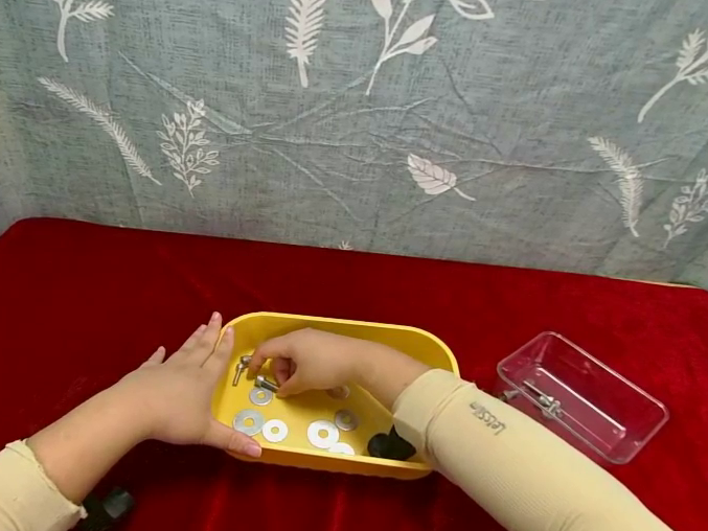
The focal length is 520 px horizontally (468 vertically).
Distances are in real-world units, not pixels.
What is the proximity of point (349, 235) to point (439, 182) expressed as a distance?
0.495 ft

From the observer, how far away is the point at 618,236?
0.736 metres

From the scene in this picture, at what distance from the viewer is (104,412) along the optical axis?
368mm

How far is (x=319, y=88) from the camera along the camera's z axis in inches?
21.86

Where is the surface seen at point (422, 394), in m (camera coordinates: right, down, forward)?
(0.055, 0.116, 0.436)

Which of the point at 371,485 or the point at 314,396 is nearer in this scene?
the point at 371,485

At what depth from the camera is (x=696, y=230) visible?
735 mm

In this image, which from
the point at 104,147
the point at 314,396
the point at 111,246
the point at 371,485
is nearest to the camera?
the point at 371,485

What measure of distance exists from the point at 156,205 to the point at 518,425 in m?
0.533

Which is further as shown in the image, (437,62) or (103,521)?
(437,62)

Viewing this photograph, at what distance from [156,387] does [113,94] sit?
0.383 metres

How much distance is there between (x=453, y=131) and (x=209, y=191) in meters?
0.313

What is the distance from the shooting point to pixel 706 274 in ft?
2.647

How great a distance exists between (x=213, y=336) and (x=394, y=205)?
12.32 inches

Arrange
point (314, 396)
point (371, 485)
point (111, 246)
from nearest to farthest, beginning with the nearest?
point (371, 485) < point (314, 396) < point (111, 246)

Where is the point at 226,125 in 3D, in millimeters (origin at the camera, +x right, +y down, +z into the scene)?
(-149, -182, 585)

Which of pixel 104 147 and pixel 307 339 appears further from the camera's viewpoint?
pixel 104 147

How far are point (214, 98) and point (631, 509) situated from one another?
1.764 feet

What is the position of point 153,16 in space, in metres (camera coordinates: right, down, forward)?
(-0.202, -0.280, 0.492)

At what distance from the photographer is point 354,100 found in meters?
0.569

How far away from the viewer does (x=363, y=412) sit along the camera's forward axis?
555mm

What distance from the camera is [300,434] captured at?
521mm

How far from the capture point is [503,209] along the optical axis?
0.695 metres
